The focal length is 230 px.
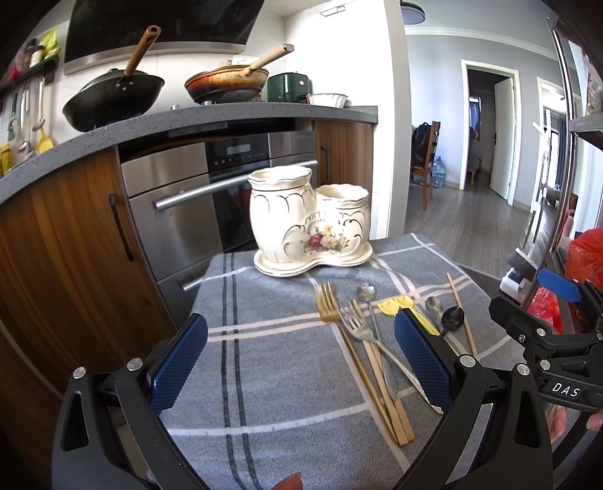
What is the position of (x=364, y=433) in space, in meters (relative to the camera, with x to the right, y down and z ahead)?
(0.052, 0.154, 0.143)

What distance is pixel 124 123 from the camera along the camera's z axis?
29.0cm

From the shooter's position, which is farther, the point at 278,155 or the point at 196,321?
the point at 278,155

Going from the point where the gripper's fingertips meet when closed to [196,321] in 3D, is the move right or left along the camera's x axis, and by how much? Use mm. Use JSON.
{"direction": "left", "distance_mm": 48}

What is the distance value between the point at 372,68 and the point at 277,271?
1.064 meters

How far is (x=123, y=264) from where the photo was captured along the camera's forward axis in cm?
39.4

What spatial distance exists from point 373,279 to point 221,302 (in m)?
0.220

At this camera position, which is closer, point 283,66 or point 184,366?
point 184,366

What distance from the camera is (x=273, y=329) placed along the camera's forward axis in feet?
0.855

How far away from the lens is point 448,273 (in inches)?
12.69

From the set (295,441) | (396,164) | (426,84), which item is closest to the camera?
(295,441)

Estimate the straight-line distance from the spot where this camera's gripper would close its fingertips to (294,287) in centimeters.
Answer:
18.9

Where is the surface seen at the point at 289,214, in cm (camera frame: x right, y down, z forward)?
(-1.5, -4.3, 28.3)

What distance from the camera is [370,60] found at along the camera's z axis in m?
0.788

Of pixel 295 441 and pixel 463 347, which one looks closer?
pixel 295 441

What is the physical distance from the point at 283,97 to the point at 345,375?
121.9 cm

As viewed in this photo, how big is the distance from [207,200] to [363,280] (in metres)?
0.402

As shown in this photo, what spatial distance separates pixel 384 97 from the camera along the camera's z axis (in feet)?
2.782

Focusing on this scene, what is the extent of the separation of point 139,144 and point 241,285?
403 mm

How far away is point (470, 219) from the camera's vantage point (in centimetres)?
179.7

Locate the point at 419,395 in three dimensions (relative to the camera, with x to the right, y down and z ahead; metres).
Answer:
(0.110, 0.138, 0.165)

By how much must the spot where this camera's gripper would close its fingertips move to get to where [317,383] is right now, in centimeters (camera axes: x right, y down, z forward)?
(1.5, 9.2, 6.4)

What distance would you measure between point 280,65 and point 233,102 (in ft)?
2.298

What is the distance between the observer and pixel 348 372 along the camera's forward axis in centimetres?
20.3

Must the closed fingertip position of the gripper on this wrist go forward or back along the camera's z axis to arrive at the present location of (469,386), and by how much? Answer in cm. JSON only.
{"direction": "back", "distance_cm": 8.2}

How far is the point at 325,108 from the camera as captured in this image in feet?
2.182

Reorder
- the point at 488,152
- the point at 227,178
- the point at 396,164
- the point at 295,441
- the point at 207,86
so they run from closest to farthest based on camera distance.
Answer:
the point at 295,441 → the point at 227,178 → the point at 207,86 → the point at 396,164 → the point at 488,152
